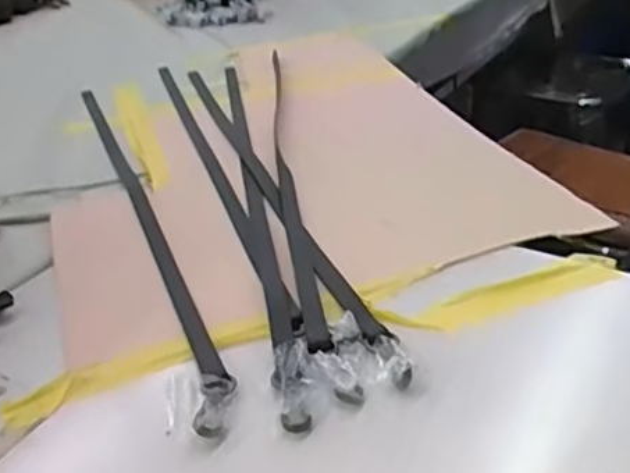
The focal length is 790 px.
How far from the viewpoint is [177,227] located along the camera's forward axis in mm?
696

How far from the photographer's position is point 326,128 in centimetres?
84.7

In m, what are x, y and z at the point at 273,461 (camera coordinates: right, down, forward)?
(-0.025, 0.135, 0.471)

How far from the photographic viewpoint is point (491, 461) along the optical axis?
1.601 feet

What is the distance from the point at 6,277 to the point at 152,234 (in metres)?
0.126

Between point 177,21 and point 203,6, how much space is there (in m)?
0.050

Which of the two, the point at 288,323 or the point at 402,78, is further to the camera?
the point at 402,78

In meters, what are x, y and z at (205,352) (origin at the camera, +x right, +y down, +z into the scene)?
(-0.076, 0.080, 0.539)

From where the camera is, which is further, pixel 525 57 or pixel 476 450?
pixel 525 57

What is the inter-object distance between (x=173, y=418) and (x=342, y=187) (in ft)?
1.042

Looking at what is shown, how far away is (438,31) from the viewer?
3.914 feet

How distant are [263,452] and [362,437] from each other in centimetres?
6.2

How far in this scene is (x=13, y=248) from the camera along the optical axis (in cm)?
70.9

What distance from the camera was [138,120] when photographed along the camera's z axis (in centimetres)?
96.9

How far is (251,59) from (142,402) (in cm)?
68.4

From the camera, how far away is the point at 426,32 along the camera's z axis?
45.52 inches

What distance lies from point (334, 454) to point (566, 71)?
1.402 meters

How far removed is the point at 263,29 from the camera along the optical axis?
126.8 centimetres

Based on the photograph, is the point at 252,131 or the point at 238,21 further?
the point at 238,21

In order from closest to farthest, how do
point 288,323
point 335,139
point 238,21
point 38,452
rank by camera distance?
point 38,452
point 288,323
point 335,139
point 238,21

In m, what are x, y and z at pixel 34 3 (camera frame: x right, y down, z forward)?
(-0.527, -0.437, 1.467)

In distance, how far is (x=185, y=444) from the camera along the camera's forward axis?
469 mm

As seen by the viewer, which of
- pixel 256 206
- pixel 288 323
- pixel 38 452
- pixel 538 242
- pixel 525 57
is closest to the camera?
pixel 38 452
